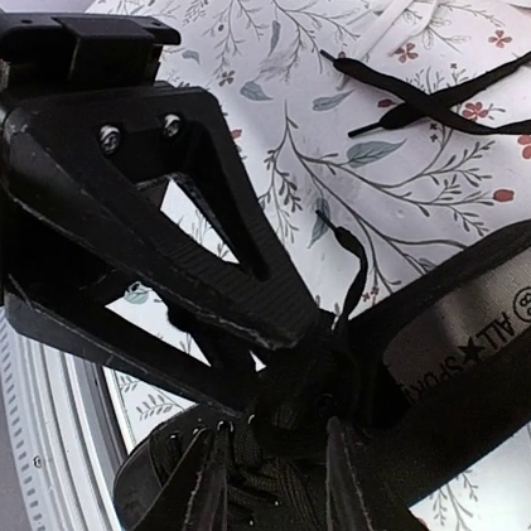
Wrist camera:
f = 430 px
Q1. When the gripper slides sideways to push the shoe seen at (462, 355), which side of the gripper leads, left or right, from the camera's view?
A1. Right

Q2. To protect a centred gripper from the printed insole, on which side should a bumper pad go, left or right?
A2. Right

